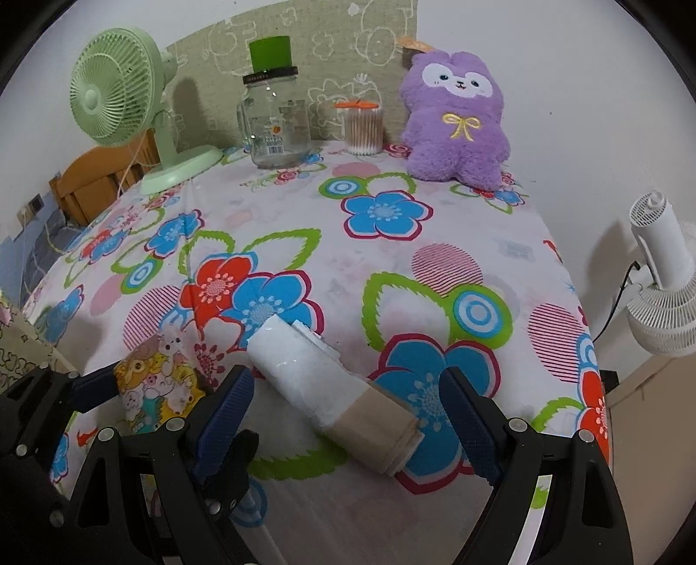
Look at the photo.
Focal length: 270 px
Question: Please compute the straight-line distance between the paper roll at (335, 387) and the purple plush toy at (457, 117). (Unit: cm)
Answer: The paper roll at (335, 387) and the purple plush toy at (457, 117) sit about 29.4cm from each other.

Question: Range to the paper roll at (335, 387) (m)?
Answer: Along the camera's viewing axis, the paper roll at (335, 387) is 0.115m out.

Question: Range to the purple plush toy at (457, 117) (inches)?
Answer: Seen from the camera, the purple plush toy at (457, 117) lies at a depth of 9.0in.

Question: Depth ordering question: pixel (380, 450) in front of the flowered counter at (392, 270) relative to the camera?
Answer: Yep

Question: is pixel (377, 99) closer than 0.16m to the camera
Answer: Nope

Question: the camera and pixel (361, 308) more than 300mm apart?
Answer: Nope

